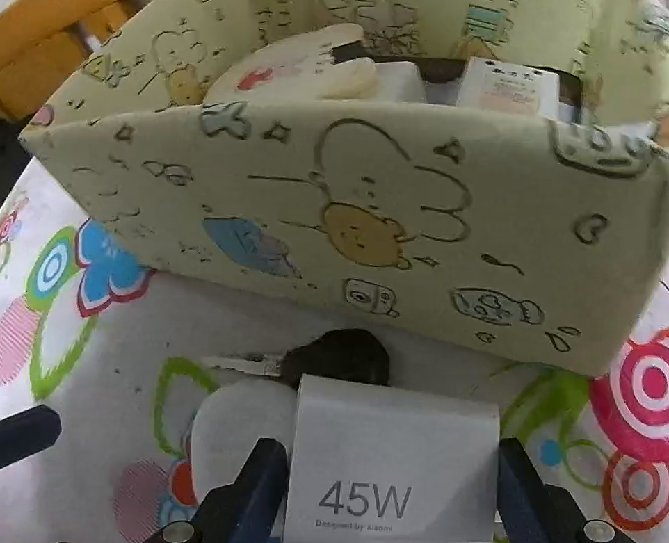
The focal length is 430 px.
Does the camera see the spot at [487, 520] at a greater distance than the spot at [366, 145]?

Yep.

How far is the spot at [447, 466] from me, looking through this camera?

97 mm.

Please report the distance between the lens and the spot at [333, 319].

161 mm.

